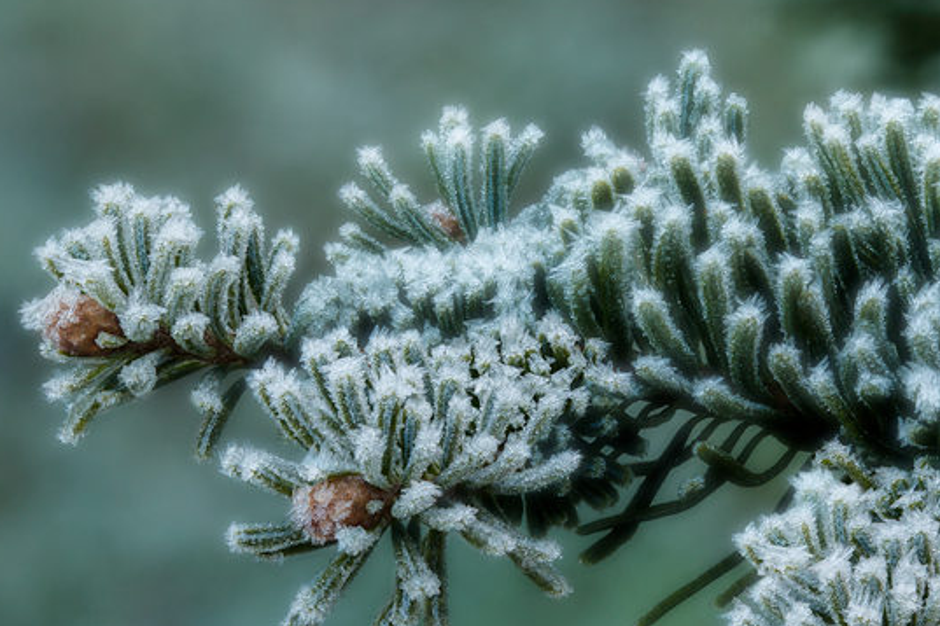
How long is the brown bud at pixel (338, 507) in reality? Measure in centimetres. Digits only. 1.3
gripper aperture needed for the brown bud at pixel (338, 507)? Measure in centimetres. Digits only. 0.8
